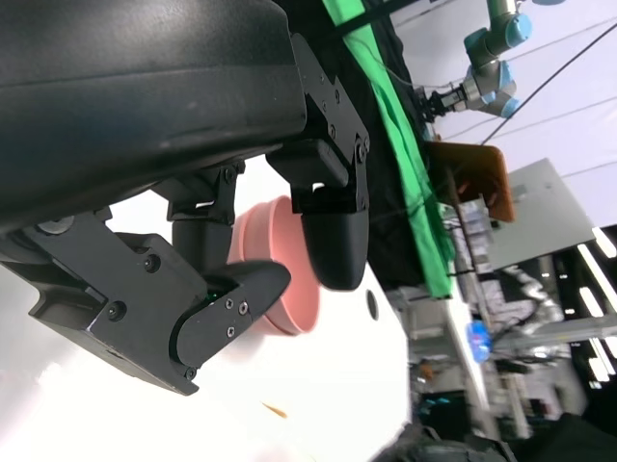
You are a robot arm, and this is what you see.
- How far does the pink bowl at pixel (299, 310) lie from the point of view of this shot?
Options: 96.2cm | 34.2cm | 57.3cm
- 34.2cm
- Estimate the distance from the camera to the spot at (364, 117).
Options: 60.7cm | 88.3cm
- 88.3cm
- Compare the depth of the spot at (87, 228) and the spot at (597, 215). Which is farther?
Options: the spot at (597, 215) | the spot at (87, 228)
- the spot at (597, 215)
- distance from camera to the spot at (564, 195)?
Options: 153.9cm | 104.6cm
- 153.9cm
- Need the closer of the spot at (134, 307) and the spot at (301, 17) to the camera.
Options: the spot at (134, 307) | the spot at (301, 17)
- the spot at (134, 307)
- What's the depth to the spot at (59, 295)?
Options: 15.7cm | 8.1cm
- 8.1cm
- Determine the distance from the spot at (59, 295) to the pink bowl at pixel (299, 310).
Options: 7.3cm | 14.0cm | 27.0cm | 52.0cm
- 27.0cm
